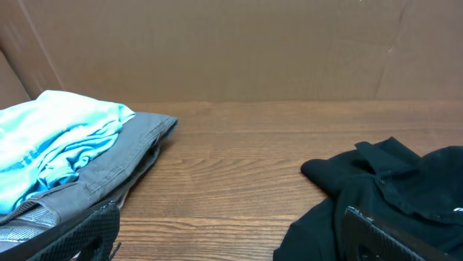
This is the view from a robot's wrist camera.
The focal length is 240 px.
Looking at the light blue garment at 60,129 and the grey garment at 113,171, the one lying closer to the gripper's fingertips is the grey garment.
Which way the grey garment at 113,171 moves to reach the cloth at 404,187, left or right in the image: right.
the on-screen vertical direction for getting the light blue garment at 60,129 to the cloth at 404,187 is down
